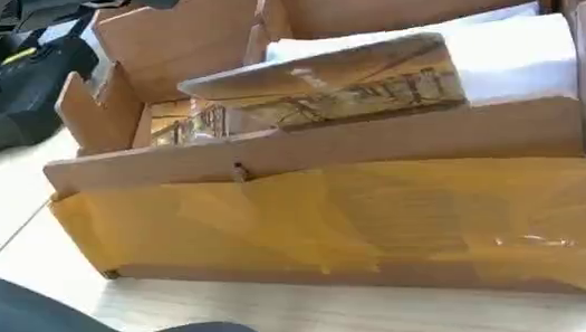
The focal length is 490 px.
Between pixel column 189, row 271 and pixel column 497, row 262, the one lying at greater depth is pixel column 189, row 271.
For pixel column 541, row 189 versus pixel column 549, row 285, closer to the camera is pixel column 541, row 189.
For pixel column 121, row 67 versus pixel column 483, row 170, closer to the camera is pixel column 483, row 170.
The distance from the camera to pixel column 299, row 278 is 18.9 cm.
